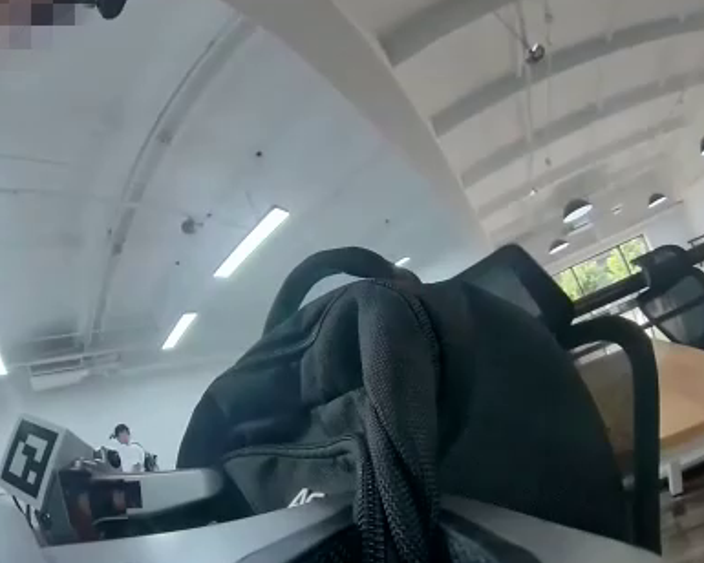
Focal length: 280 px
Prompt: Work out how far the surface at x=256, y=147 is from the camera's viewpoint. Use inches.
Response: Around 116.1 in.

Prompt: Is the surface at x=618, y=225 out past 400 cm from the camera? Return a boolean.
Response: True

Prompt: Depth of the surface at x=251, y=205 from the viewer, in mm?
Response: Around 3727 mm.

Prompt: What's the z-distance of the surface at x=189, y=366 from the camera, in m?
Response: Around 5.351 m.

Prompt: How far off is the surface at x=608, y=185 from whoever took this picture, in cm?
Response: I'd estimate 512.7 cm.

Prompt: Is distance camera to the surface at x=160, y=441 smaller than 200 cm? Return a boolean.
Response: False

